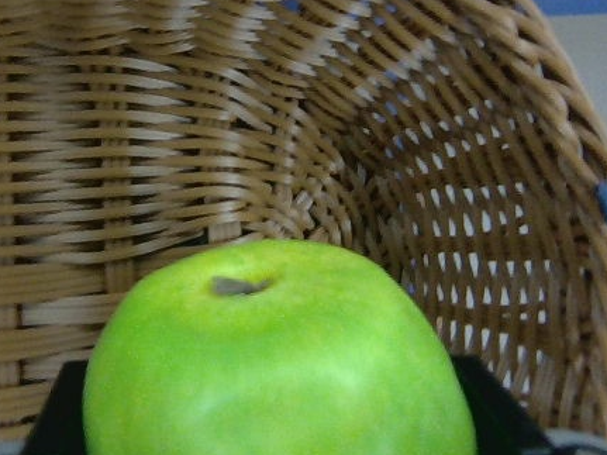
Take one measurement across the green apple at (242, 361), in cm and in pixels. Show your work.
Physical size ≈ 7.5 cm
Edges: (90, 361), (449, 361)
Apparent size = 449 - 90 = 359 px
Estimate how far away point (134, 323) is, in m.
0.139
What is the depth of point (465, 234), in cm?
19.7
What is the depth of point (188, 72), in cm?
20.1
